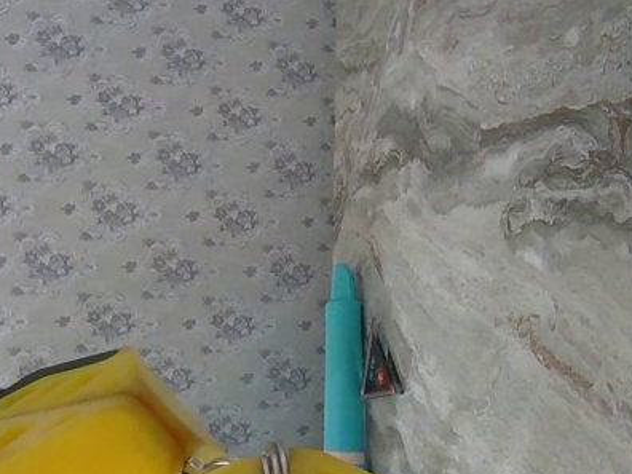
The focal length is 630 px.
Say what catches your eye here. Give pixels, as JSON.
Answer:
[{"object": "thin key ring", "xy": [275, 465]}]

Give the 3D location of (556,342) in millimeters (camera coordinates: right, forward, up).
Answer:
(122, 327, -54)

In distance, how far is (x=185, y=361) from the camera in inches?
25.63

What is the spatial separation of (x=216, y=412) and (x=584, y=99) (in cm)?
48.8

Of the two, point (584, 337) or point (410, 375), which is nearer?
point (584, 337)

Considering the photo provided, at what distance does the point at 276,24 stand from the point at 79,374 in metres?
0.65

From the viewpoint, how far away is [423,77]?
0.48 meters

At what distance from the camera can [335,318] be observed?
1.847 feet

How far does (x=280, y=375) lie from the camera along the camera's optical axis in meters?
0.68

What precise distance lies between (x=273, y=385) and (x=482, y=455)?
330 millimetres

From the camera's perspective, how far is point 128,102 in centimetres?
65.7

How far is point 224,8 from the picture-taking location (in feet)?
2.29

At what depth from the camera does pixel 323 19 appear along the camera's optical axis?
73.5 cm

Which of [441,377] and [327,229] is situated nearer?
[441,377]

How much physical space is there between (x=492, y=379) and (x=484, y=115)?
0.16 m

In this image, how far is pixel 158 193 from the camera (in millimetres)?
658

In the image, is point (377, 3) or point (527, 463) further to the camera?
point (377, 3)

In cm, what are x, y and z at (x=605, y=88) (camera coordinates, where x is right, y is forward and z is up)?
(13.6, 30.4, 7.0)
